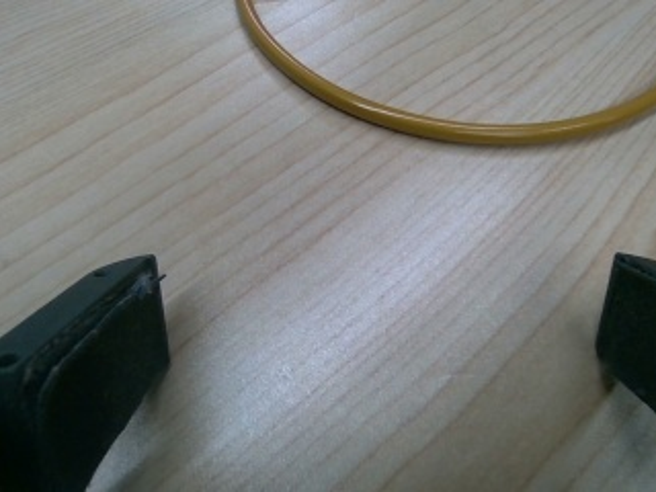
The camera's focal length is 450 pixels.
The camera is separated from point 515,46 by 14.7 cm.
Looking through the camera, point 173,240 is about 11.8 cm away.
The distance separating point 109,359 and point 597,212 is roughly 12.0 cm.
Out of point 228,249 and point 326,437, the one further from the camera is point 228,249.
